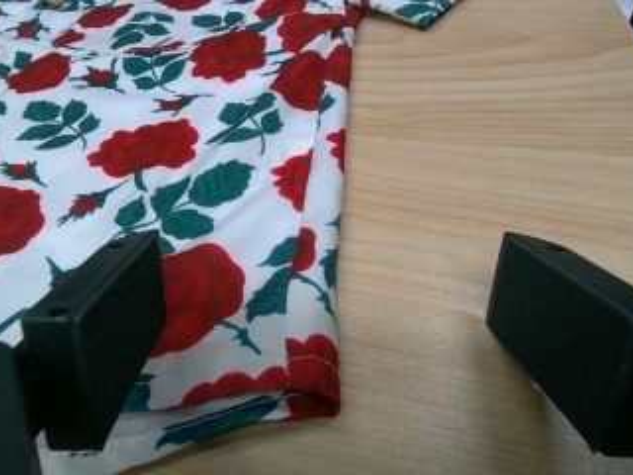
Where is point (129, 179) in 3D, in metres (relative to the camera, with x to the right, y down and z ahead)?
(-0.064, -0.020, 0.143)

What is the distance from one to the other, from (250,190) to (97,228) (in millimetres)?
49

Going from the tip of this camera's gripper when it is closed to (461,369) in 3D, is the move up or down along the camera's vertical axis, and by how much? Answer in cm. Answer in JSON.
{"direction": "down", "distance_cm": 2.3}

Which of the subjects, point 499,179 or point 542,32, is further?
point 542,32

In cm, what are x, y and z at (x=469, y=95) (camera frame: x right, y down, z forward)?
(5.8, -5.4, 16.9)

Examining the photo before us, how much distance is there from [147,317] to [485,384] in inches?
2.92

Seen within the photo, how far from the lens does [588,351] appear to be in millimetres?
68

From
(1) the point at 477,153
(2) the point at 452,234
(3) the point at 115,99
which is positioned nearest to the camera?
(2) the point at 452,234

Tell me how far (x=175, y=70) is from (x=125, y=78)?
2.4 centimetres

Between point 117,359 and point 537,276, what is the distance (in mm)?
75

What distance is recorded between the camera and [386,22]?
0.212 meters

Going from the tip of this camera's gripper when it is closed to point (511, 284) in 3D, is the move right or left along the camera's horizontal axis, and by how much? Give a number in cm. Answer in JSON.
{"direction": "right", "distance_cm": 3.7}

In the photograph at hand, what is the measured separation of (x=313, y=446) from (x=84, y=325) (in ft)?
0.175

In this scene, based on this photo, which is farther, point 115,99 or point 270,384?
point 115,99

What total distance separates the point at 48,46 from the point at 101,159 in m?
0.113

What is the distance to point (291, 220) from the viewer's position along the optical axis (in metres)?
0.126

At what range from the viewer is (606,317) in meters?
0.064

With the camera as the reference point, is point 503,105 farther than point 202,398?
Yes

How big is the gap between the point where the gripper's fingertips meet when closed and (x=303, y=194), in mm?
29

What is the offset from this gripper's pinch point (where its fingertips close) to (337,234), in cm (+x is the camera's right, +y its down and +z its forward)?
(0.5, -0.7, 0.7)

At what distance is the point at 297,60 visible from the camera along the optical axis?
17.6cm

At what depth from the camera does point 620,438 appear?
0.064 m

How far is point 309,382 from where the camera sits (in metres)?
0.088

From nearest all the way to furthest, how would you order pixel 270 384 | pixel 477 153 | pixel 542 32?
pixel 270 384, pixel 477 153, pixel 542 32

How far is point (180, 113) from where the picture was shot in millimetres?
167

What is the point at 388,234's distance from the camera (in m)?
0.125

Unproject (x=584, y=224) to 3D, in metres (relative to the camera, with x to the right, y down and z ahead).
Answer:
(0.074, -0.004, 0.125)
